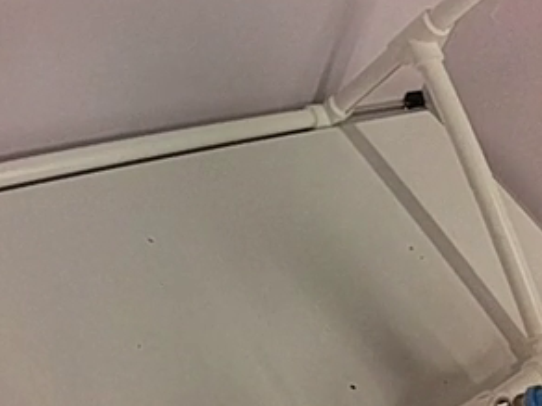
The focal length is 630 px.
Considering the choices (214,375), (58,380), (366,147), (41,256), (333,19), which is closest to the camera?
(58,380)

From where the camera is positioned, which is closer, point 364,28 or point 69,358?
point 69,358

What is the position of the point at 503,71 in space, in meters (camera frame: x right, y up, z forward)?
(0.312, 0.177, 0.798)

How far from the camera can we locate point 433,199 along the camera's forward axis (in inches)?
28.96

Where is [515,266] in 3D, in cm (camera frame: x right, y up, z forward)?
(23.9, -6.2, 58.8)

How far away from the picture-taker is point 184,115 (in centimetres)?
70.4

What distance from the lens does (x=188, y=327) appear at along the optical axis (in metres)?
0.52

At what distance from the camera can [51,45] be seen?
0.54 meters

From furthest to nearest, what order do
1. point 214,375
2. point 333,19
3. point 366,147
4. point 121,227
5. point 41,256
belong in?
point 366,147 > point 333,19 > point 121,227 > point 41,256 > point 214,375

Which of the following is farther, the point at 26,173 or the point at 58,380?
the point at 26,173

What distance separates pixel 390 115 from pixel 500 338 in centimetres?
35.1

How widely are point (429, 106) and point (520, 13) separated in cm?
20.9

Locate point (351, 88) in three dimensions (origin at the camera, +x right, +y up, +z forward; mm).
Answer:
(95, 135, 730)

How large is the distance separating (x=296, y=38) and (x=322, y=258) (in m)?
0.26

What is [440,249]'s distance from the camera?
2.221ft

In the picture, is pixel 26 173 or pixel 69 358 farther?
pixel 26 173

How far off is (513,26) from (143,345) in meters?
0.61

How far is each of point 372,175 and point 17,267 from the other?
41.2cm

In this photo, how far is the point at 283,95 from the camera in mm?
766

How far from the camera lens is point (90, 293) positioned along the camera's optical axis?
520 mm

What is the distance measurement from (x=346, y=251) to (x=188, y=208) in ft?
0.54

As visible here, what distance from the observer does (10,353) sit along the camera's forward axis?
0.46 metres

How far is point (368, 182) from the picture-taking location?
0.72 metres
